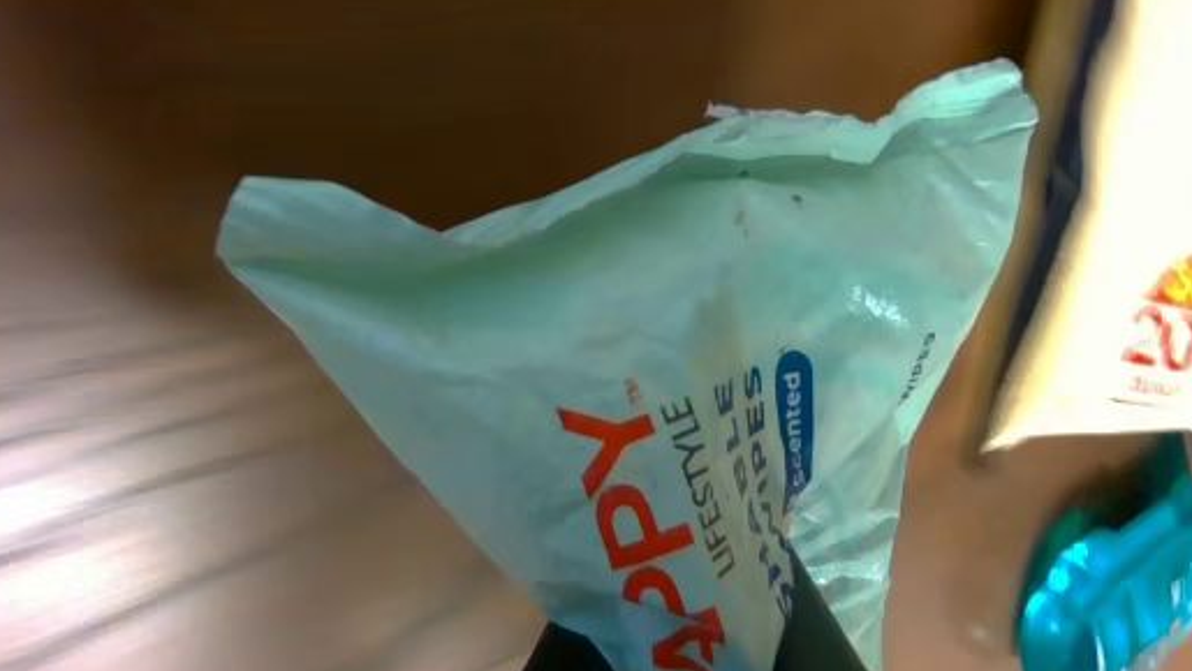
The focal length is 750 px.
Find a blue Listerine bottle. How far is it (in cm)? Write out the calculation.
Location: (1130, 584)
Edges: (1067, 513), (1177, 644)
Apparent size = sqrt((1177 - 1067)^2 + (644 - 513)^2) = 171 px
Real size ≈ 5.9 cm
Depth = focal length * real size / apparent size = 750 * 5.9 / 171 = 25.9 cm
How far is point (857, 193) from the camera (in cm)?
10.1
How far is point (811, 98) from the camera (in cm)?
14.0
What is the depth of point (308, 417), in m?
0.113
